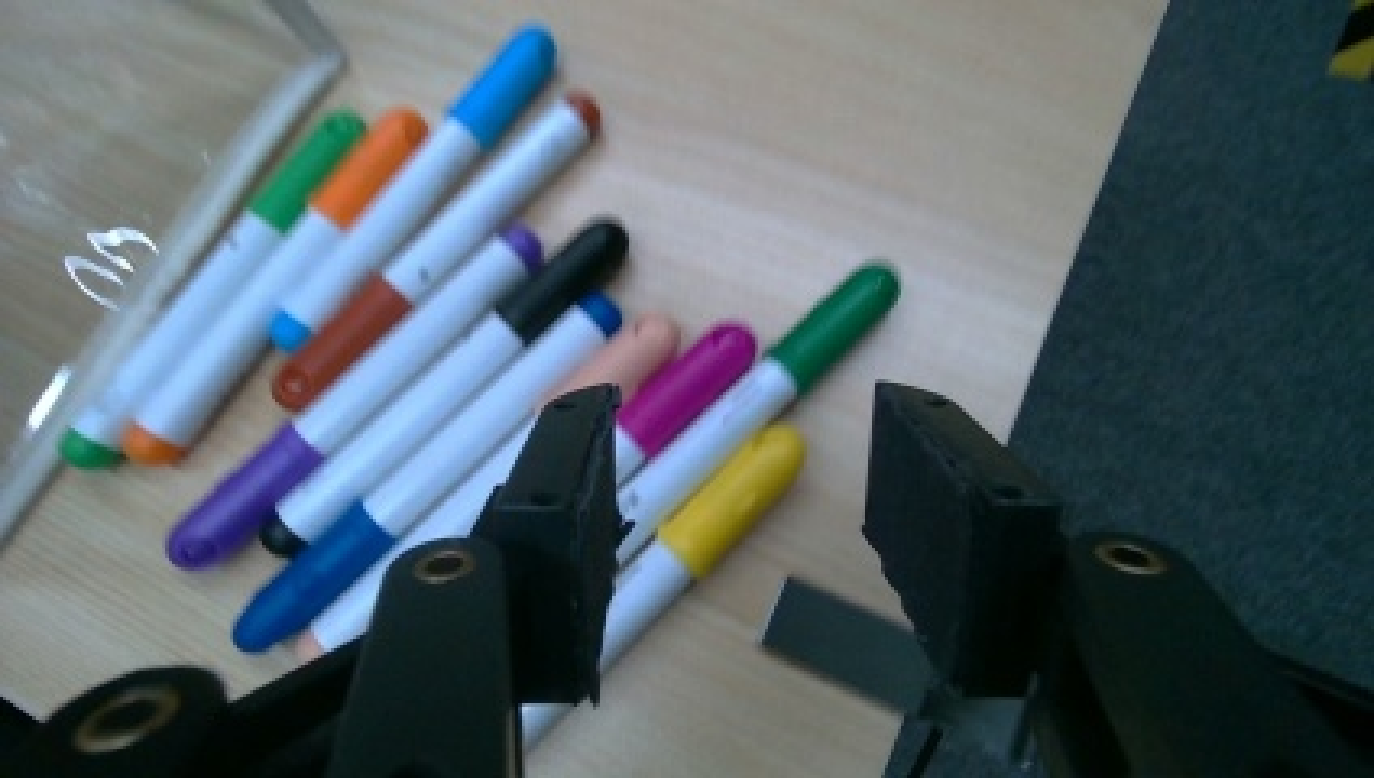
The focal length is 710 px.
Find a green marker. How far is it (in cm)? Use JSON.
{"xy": [818, 341], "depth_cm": 20.3}
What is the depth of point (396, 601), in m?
0.063
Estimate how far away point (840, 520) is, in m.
0.201
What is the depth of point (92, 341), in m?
0.223
